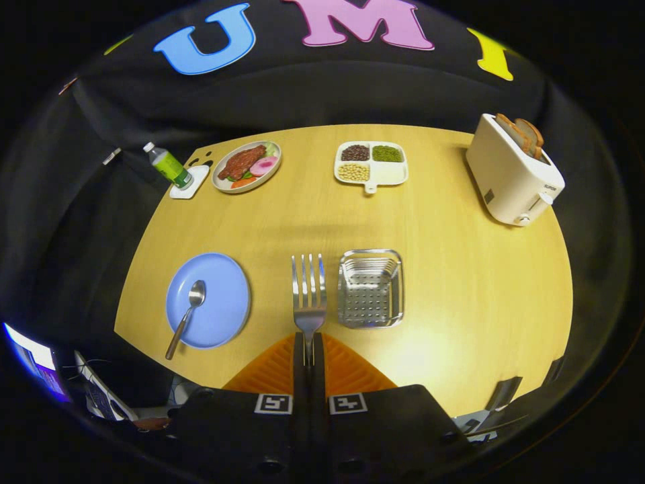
When the surface at (217, 267) and the surface at (160, 167) are compared by camera distance, the farther is the surface at (160, 167).
Seen from the camera, the surface at (250, 307) lies at a depth of 35 centimetres.
Comparing the surface at (469, 349) with the surface at (447, 109), the object at greater depth is the surface at (447, 109).
